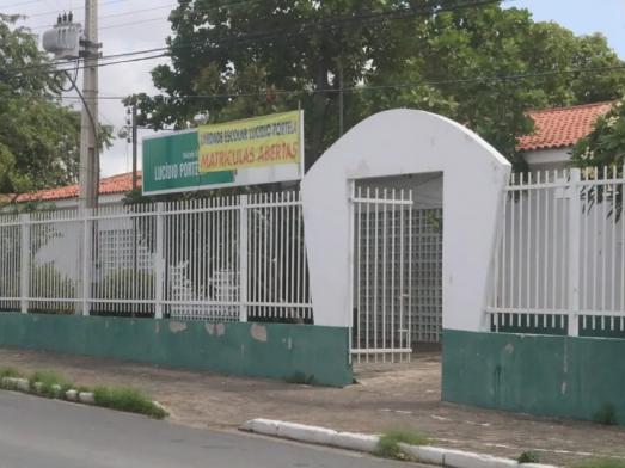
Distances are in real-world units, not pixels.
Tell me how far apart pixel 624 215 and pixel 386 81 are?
11.9m

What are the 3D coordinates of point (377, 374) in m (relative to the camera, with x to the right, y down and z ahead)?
(0.90, 1.95, 14.09)

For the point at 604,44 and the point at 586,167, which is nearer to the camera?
the point at 586,167

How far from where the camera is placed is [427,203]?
1878 centimetres

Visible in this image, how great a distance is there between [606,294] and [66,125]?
36.2m

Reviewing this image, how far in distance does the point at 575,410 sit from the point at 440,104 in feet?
35.6

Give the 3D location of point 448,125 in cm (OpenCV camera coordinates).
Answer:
(163, -130, 1216)

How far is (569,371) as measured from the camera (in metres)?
10.5

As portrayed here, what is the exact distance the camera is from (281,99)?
2133cm

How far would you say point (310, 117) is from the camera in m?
21.4

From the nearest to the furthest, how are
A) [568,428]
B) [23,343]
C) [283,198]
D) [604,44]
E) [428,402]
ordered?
[568,428] → [428,402] → [283,198] → [23,343] → [604,44]

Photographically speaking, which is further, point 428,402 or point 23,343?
point 23,343

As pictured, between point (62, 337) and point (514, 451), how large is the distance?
10977 millimetres

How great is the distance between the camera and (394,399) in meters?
12.1

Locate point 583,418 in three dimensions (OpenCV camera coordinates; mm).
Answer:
(2753, 1874, 10287)

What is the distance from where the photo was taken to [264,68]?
21.6 meters

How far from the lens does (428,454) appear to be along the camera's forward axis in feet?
28.7

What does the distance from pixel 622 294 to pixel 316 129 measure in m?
12.1

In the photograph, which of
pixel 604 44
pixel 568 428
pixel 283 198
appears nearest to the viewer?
pixel 568 428

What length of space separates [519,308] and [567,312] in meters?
0.68

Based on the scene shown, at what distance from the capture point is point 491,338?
11.3 metres

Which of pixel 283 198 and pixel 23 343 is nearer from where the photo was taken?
pixel 283 198

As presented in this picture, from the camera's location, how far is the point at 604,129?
12407mm
